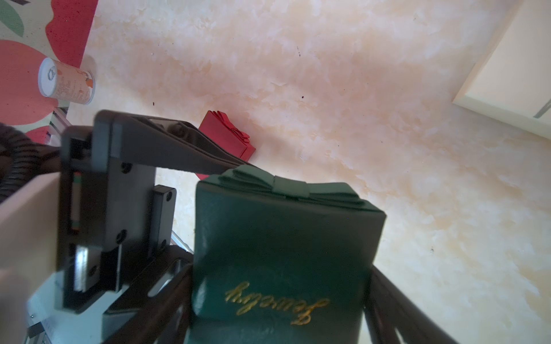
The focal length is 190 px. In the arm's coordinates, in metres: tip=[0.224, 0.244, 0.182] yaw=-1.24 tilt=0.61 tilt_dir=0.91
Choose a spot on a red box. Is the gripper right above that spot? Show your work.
Red box: pixel (217, 127)
Spot straight below the gripper: (323, 213)
Error right in the image ≈ -0.141 m
Error up in the image ≈ 0.109 m
Image right, in the arm's axes = (cos(yaw), sin(yaw)) = (cos(-1.24), sin(-1.24)) = (0.325, -0.946)
Image up, in the arm's axes = (-sin(yaw), cos(yaw)) = (0.946, 0.325)
Move = error right * image right + error up * image up = -0.141 * (0.325, -0.946) + 0.109 * (0.946, 0.325) = (0.057, 0.169) m
New position = tip + move = (0.224, 0.244) + (0.057, 0.169) = (0.281, 0.413) m
Length of the move = sqrt(0.057^2 + 0.169^2) = 0.178 m
Lined up (within 0.02 m)? 0.178 >= 0.02, so no
